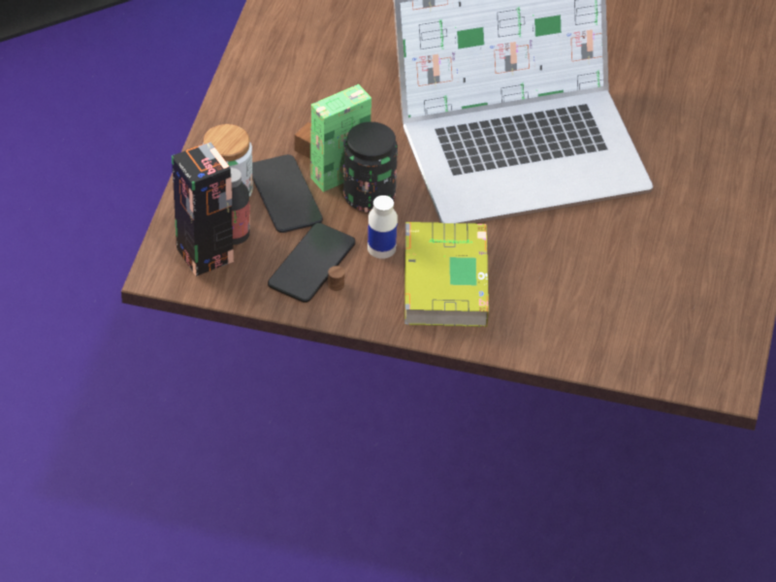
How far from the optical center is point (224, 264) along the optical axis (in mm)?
3759

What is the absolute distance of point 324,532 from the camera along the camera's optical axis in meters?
4.27

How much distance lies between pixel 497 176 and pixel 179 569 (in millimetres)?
915

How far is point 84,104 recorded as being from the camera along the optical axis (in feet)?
16.38

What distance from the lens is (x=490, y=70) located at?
13.018ft

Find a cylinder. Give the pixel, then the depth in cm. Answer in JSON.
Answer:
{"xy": [336, 278], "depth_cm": 371.1}

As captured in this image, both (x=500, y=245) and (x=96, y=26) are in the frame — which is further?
(x=96, y=26)

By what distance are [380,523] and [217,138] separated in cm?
86.0

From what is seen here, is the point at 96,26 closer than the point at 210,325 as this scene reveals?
No

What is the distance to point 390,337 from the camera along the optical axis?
367.1 centimetres

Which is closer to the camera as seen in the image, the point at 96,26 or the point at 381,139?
the point at 381,139

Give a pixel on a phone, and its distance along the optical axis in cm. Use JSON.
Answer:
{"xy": [311, 262], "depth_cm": 375.9}

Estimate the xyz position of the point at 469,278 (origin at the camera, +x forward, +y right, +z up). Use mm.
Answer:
(3709, 126, 19)

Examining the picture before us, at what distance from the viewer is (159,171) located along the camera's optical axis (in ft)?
15.96

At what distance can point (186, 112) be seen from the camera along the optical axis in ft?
16.35

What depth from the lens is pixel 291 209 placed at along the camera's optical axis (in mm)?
3836

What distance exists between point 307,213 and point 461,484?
74.8 centimetres

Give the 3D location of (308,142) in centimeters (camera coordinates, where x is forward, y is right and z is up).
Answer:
(389.9, -12.7, 24.0)

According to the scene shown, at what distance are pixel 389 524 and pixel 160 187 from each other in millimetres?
946
